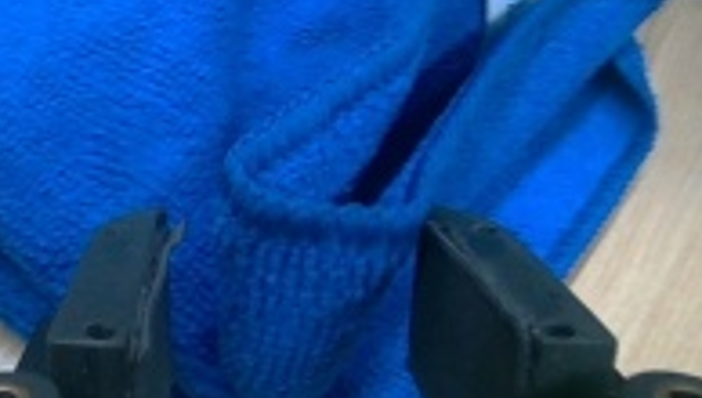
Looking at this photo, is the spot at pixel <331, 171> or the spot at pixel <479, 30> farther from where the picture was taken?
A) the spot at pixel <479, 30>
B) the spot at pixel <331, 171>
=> A) the spot at pixel <479, 30>
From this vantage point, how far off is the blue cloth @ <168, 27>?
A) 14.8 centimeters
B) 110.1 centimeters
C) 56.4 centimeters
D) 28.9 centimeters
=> A) 14.8 centimeters
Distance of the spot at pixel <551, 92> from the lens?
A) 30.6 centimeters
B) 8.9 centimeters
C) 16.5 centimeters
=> C) 16.5 centimeters
